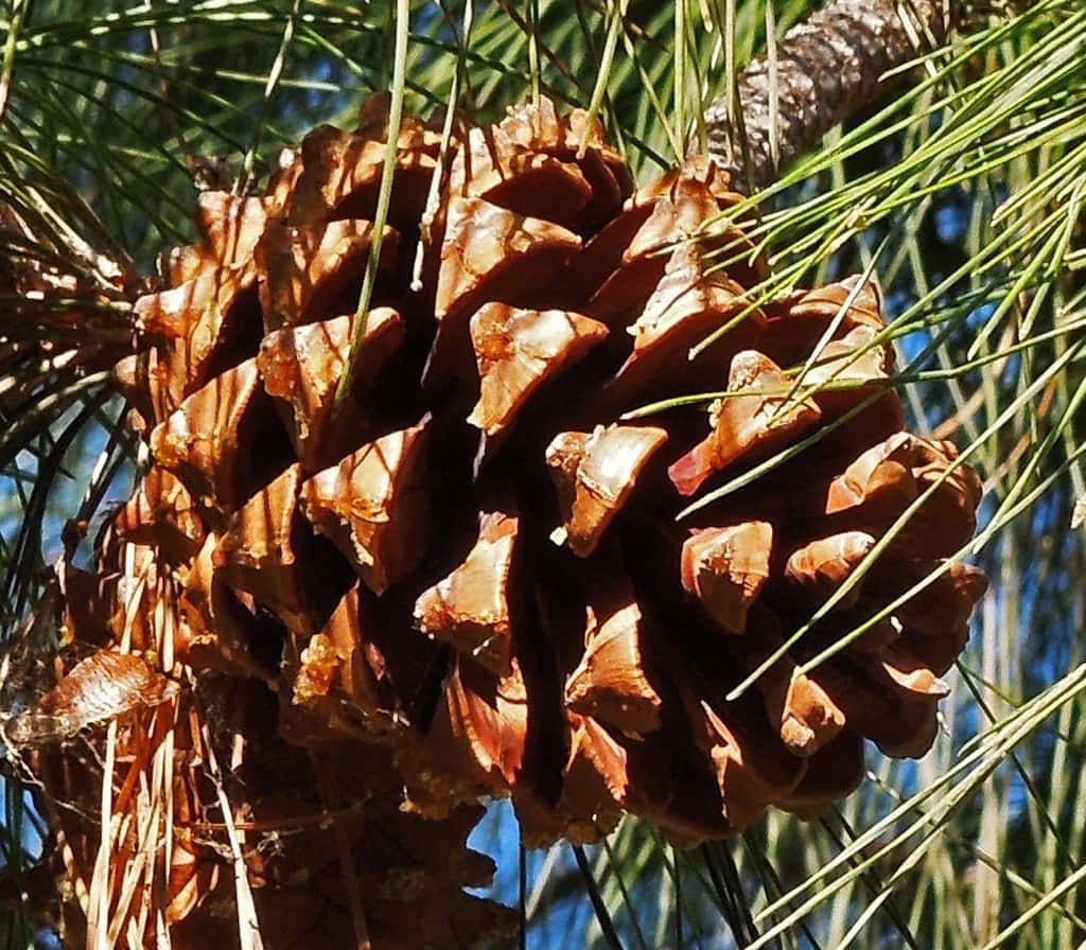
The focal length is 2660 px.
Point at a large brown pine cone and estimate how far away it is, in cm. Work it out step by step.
Location: (524, 510)
Endpoints: (126, 393), (960, 628)
Size in the image = sqrt((960 - 126)^2 + (628 - 393)^2) = 866 px
Actual size: about 18.0 cm
Depth = focal length * actual size / size in the image = 2660 * 18.0 / 866 = 55.3 cm
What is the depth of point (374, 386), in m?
0.564
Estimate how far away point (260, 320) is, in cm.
57.4
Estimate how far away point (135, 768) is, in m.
0.601
